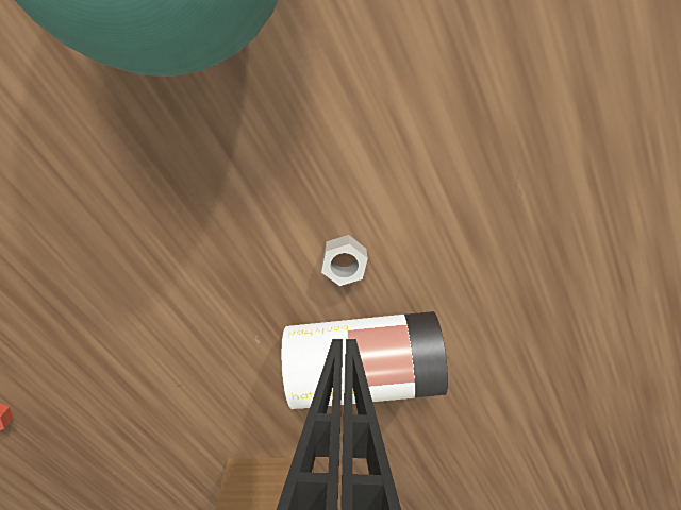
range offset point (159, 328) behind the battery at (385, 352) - 28mm
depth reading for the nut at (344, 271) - 175mm
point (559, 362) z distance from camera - 203mm
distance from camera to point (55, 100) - 147mm
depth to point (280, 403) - 213mm
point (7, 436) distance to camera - 221mm
